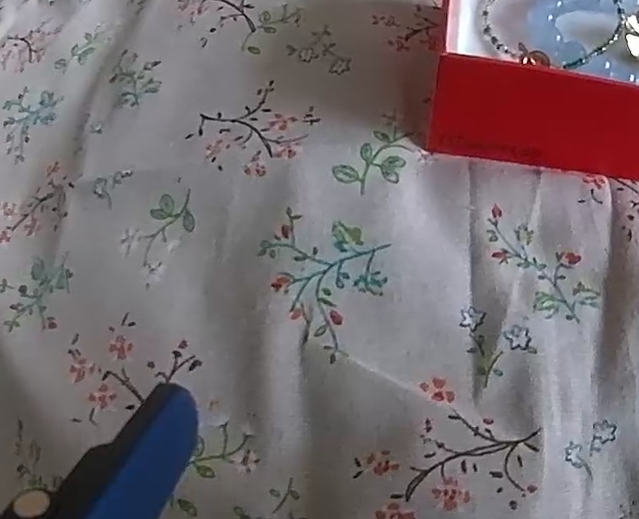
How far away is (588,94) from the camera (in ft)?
0.526

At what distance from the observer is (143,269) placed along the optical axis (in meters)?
0.207

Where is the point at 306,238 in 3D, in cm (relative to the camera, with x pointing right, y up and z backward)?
(-0.5, 0.8, -19.7)

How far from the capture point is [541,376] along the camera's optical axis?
170 millimetres

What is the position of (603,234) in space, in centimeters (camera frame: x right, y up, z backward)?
(11.1, 0.9, -18.9)

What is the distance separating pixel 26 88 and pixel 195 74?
135mm

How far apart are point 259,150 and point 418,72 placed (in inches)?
3.17

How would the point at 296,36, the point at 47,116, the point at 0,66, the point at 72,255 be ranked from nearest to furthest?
the point at 72,255
the point at 296,36
the point at 47,116
the point at 0,66

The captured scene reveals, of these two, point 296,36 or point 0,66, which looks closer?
point 296,36

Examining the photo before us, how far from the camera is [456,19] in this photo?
19.2 centimetres

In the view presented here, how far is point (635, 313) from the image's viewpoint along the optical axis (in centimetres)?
17.3

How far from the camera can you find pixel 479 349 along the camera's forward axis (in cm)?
17.6

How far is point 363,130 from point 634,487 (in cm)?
17.4

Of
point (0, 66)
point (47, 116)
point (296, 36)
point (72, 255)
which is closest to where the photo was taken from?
point (72, 255)

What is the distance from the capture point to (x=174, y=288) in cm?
20.1

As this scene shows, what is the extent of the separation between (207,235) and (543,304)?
5.14 inches

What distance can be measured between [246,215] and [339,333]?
0.059m

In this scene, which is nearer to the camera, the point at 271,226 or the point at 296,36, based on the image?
the point at 271,226

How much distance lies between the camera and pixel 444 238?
194mm

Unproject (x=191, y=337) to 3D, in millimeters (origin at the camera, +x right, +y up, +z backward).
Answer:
(-47, -28, -191)

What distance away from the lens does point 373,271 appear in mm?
190

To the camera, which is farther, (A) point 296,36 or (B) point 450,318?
(A) point 296,36

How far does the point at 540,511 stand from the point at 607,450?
3.3cm
